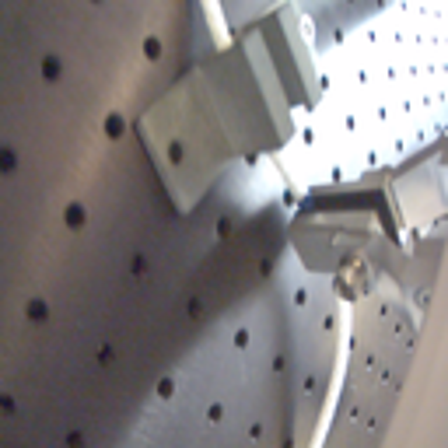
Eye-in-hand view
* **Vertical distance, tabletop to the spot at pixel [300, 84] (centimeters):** 2.6
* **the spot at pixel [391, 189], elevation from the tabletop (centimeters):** 5.4
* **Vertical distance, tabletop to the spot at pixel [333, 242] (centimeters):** 4.1
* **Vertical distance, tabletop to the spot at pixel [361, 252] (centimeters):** 5.2
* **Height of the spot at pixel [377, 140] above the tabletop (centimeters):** 0.0
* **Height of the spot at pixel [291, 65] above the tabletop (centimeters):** 2.5
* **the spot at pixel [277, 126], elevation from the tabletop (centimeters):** 2.8
